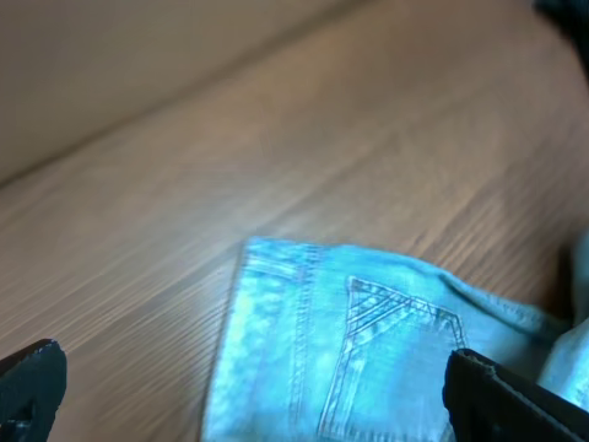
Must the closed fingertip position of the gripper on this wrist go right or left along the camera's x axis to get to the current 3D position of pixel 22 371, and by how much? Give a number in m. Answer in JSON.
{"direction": "left", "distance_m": 0.044}

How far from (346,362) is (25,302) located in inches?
11.03

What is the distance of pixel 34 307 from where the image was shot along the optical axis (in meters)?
0.317

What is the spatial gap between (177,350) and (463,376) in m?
0.284

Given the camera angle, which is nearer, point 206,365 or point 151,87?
point 206,365

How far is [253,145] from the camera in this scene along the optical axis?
0.403 metres

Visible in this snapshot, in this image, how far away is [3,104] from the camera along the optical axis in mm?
262

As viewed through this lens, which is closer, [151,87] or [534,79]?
[151,87]

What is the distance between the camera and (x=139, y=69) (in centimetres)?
32.7

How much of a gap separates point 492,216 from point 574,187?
0.110 meters

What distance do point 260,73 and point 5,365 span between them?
1.334ft

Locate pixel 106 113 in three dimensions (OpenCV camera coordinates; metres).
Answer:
(-0.173, -0.099, 0.351)

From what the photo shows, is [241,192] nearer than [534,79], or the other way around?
[241,192]

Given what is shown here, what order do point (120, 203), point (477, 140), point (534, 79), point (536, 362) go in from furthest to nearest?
1. point (534, 79)
2. point (477, 140)
3. point (536, 362)
4. point (120, 203)

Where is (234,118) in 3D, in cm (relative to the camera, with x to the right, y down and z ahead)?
(-6.2, -10.6, 40.9)

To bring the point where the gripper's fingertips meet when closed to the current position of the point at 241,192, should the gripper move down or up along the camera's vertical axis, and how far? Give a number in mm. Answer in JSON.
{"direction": "up", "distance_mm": 62}

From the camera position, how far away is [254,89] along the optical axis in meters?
0.425

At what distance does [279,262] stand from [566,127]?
14.72 inches

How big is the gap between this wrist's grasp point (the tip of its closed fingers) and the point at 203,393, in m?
0.261

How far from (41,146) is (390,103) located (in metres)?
0.354

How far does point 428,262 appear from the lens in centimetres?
39.8

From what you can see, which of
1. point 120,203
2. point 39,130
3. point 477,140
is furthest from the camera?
point 477,140

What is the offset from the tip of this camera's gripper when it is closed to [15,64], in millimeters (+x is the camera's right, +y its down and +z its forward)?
(-171, -136, 146)

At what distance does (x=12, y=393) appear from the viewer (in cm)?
7.1

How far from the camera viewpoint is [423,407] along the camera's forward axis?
1.150 ft

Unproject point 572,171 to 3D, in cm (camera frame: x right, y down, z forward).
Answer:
(30.4, -5.5, 46.4)

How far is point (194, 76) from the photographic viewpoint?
39.2 centimetres
